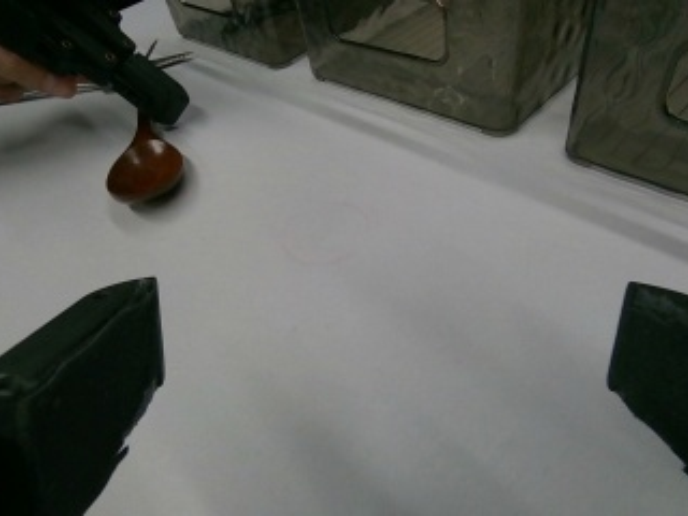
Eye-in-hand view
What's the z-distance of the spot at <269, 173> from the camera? 24.7 cm.
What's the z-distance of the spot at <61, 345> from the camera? 6.4 cm.
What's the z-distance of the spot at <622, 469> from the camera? 12.6 cm.
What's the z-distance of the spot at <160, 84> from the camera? 27.9 cm.
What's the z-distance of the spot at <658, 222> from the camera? 17.6 cm.
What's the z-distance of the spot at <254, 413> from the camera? 15.8 cm.
